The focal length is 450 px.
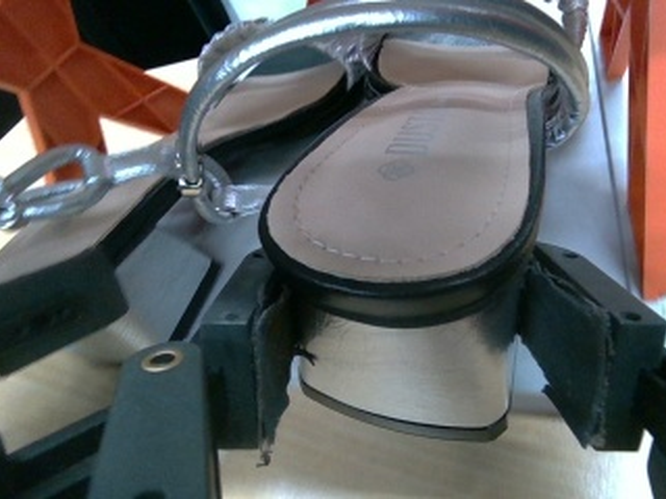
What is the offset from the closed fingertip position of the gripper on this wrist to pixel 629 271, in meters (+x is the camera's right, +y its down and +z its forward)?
(0.071, 0.000, 0.018)

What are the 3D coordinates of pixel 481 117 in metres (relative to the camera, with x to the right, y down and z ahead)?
(0.031, -0.028, 0.093)

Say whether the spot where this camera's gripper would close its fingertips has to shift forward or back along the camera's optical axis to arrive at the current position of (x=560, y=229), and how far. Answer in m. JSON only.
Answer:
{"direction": "forward", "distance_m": 0.036}

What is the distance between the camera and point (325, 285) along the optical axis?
70 mm

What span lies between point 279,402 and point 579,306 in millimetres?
51

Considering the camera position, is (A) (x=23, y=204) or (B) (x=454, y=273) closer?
(B) (x=454, y=273)

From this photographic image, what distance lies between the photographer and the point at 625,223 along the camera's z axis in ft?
0.45

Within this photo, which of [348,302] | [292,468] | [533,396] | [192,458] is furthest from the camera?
[292,468]

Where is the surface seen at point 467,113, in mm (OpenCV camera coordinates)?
(29, -29, 95)

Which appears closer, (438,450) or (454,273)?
(454,273)

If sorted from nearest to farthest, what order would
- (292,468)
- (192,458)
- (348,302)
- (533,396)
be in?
(192,458) → (348,302) → (533,396) → (292,468)

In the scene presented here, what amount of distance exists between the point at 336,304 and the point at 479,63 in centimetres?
14.0

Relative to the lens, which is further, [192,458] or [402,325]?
[402,325]

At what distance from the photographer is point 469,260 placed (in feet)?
0.22

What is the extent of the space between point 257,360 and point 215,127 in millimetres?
193

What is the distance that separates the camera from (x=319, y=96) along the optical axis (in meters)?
0.23

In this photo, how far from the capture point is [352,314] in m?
0.07

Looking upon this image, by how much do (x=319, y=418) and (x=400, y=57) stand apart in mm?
149

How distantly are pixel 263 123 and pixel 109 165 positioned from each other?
0.10 meters

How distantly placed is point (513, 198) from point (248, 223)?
15.6 cm

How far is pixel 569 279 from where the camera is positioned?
7.3 centimetres

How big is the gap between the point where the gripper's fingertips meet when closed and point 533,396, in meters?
0.05

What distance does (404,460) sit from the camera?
132 millimetres

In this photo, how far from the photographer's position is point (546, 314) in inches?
2.99

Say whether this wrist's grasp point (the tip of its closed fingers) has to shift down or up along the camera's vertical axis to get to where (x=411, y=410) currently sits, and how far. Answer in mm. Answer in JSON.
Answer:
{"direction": "down", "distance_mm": 25}

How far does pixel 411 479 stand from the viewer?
12.8cm

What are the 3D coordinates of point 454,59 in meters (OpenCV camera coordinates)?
(0.050, -0.078, 0.180)
